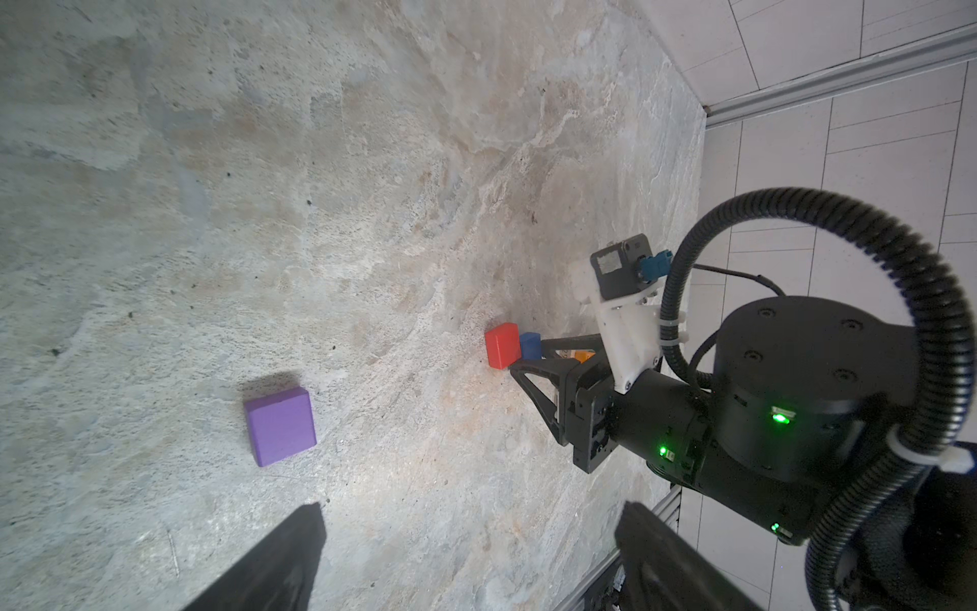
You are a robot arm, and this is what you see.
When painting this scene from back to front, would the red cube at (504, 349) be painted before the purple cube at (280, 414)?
yes
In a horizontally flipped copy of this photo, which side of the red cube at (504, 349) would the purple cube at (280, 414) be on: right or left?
right
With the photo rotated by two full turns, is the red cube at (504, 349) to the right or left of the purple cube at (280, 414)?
right
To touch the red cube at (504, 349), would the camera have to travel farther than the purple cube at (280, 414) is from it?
yes
